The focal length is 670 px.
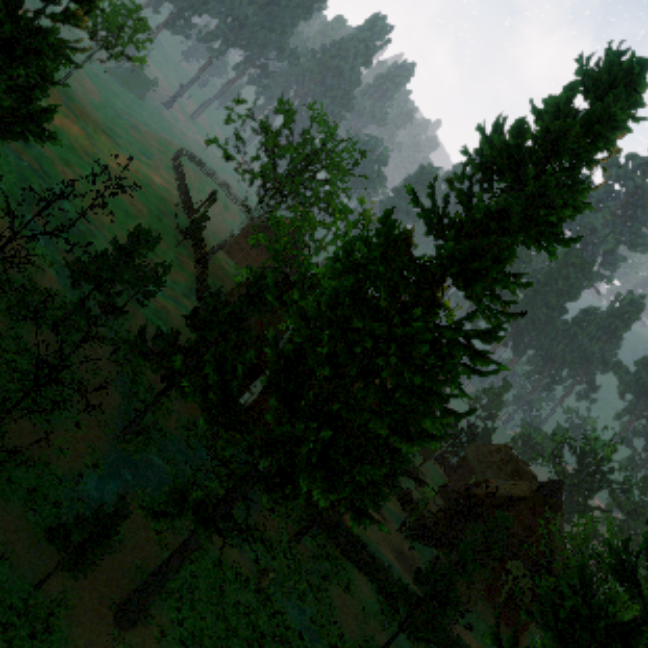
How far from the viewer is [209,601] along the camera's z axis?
28157 mm

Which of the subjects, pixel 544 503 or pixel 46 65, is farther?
pixel 544 503

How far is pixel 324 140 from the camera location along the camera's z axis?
54245 mm

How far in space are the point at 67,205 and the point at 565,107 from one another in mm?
35453

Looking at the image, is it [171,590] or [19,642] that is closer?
[19,642]

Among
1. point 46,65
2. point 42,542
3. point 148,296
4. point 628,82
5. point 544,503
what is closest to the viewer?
point 628,82

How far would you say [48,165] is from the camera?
45.8 meters

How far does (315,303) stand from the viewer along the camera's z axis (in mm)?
20382

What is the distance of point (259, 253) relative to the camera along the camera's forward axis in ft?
252

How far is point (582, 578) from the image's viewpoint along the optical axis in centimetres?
2385

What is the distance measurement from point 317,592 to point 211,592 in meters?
6.42

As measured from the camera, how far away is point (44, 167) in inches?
1765

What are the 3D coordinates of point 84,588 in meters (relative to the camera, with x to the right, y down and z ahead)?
(-7.36, 8.00, 24.94)

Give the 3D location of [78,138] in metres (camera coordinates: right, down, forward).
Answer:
(-19.81, -15.81, 56.25)

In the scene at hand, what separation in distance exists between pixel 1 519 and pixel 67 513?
2486mm

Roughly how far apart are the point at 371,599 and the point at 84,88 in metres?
65.7

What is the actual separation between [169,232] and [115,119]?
2830cm

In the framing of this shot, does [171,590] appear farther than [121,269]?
No

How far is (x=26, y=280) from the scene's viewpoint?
34132 millimetres

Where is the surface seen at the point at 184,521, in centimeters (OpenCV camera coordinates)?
(-525, 742, 3001)

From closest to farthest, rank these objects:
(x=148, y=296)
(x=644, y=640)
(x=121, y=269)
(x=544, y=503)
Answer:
(x=644, y=640) < (x=121, y=269) < (x=148, y=296) < (x=544, y=503)

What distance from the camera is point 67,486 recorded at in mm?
26948

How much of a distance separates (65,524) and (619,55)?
2311 cm
